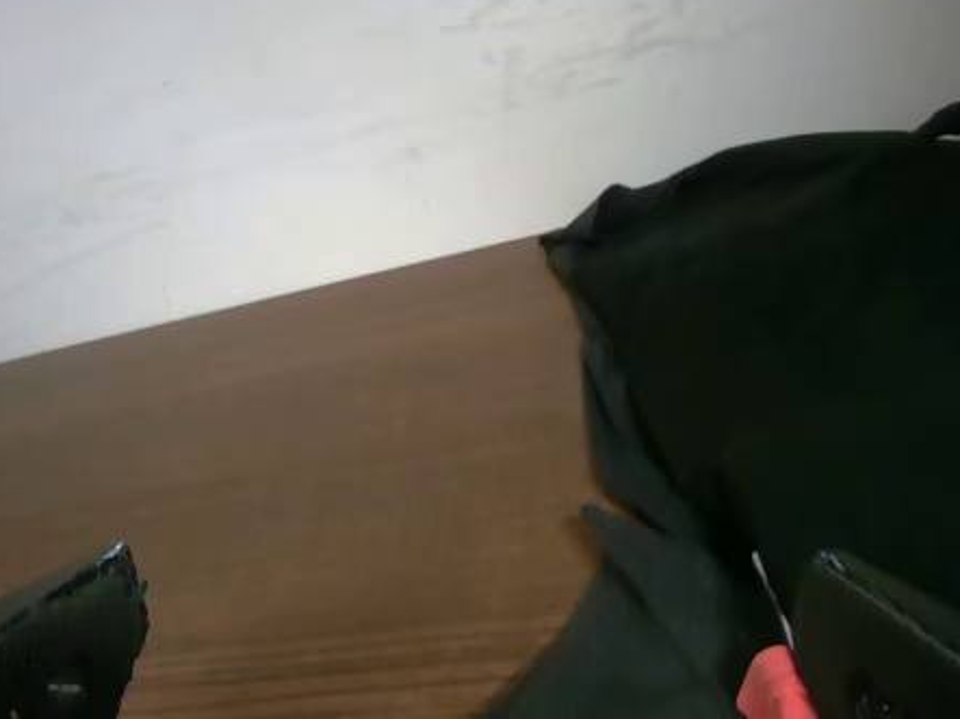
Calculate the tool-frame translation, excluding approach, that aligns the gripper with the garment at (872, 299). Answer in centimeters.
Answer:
22.2 centimeters to the right / 7.7 centimeters down
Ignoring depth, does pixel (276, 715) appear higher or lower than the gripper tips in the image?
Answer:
lower
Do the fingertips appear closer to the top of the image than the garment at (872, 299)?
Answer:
no
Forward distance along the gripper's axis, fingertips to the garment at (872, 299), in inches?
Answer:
11.4 inches
